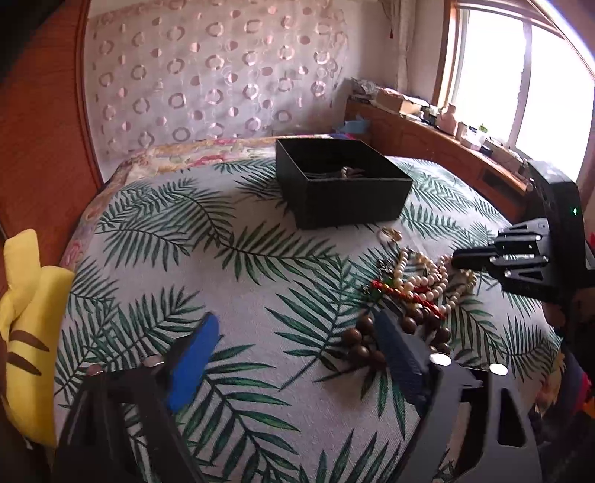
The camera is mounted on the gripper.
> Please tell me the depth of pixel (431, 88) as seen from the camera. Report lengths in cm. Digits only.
137.2
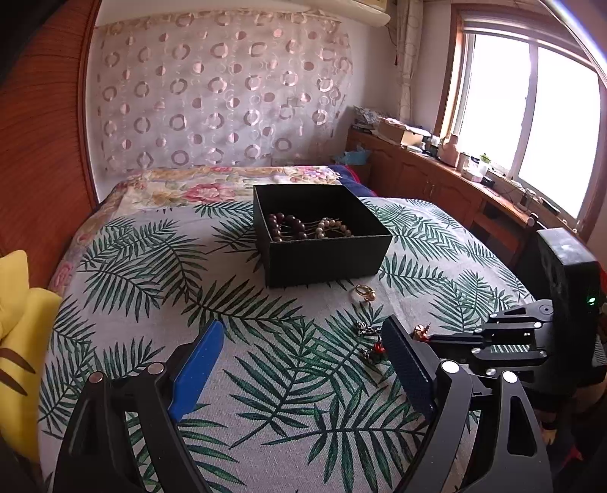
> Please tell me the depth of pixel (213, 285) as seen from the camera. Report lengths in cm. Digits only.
22.4
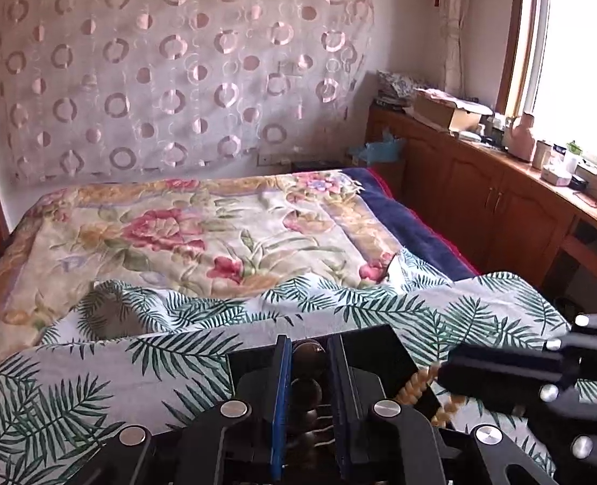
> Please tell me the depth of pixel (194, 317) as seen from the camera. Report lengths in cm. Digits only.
65.0
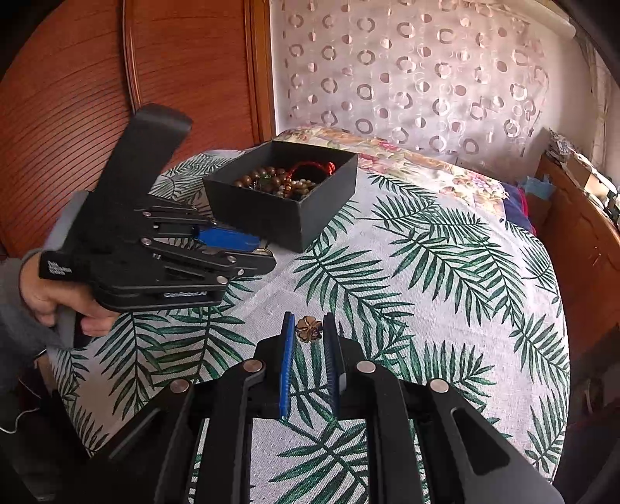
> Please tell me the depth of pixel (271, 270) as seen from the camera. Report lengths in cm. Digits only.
20.4
